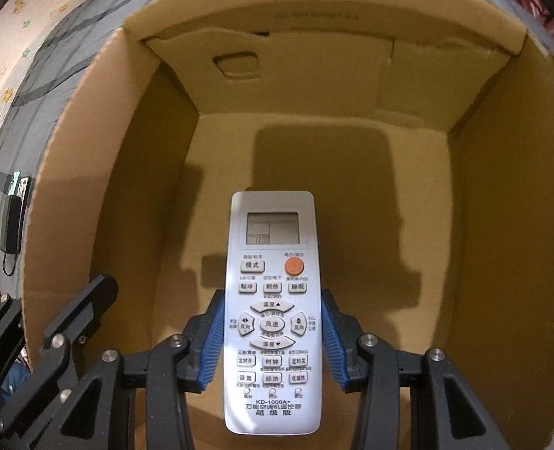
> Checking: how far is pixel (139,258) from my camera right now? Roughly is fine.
0.14 m.
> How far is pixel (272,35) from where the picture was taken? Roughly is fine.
0.09 m.
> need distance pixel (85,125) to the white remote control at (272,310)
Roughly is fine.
0.13 m.
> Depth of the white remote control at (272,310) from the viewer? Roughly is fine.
0.11 m.
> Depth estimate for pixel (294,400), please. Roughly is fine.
0.09 m.
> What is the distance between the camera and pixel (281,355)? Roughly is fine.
0.10 m.
